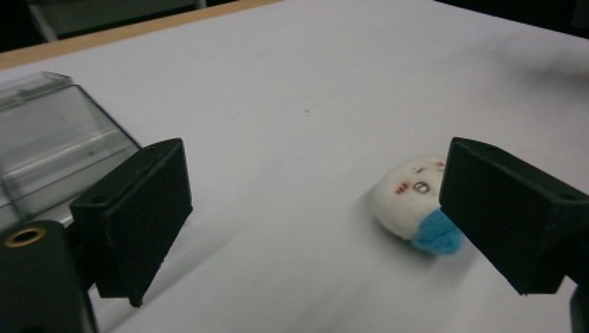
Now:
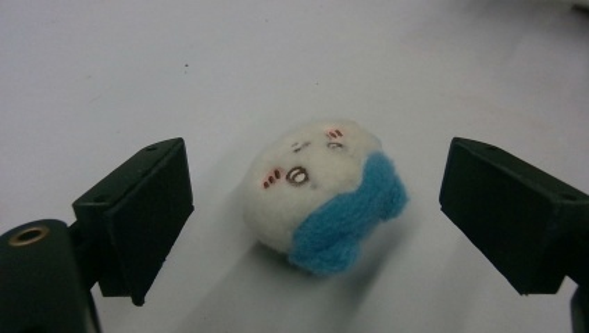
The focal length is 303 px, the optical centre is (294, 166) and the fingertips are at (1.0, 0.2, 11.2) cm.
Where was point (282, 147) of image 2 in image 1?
[405, 169]
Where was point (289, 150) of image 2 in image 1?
[412, 171]
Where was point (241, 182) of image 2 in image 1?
[370, 190]
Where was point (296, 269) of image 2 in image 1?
[415, 250]
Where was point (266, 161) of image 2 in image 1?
[395, 177]
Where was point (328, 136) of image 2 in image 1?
[437, 165]
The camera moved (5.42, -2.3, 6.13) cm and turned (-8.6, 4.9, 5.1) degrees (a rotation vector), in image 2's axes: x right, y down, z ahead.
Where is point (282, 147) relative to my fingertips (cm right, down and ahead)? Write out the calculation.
Same point in image 1: (405, 169)
Lens distortion: small
Corrected for the turn = (405, 169) rotated by (8.6, -4.9, -5.1) degrees = (375, 115)
Parallax in x = 375 − 282 = 93 px
Pixels from centre = 375 − 294 = 81 px
Depth = (focal length × move right − pixels from centre × move ahead) / parallax = (303 × 5.42 − 81 × 6.13) / 93 = (1642.26 − 496.53) / 93 = 1145.73 / 93 = 12.3 cm
Right of the camera = (x − centre x) × depth / focal length = (282 − 294) × 12.3 / 303 = -0.5 cm
Down from the camera = (y − centre y) × depth / focal length = (147 − 166) × 12.3 / 303 = -0.8 cm
From the fingertips = (right, down, depth) − fingertips = (-0.5, -0.8, 12.3) − (1.0, 0.2, 11.2) = (-1.5, -1.0, 1.1) cm
Between the fingers? maybe
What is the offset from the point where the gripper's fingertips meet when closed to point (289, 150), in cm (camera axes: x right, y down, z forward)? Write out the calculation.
Same point in image 1: (412, 171)
Lens distortion: small
Corrected for the turn = (412, 171) rotated by (8.6, -4.9, -5.1) degrees = (382, 117)
Parallax in x = 382 − 289 = 93 px
Pixels from centre = 382 − 294 = 88 px
Depth = (focal length × move right − pixels from centre × move ahead) / parallax = (303 × 5.42 − 88 × 6.13) / 93 = (1642.26 − 539.44) / 93 = 1102.82 / 93 = 11.9 cm
Right of the camera = (x − centre x) × depth / focal length = (289 − 294) × 11.9 / 303 = -0.2 cm
Down from the camera = (y − centre y) × depth / focal length = (150 − 166) × 11.9 / 303 = -0.6 cm
From the fingertips = (right, down, depth) − fingertips = (-0.2, -0.6, 11.9) − (1.0, 0.2, 11.2) = (-1.2, -0.8, 0.7) cm
Between the fingers? maybe
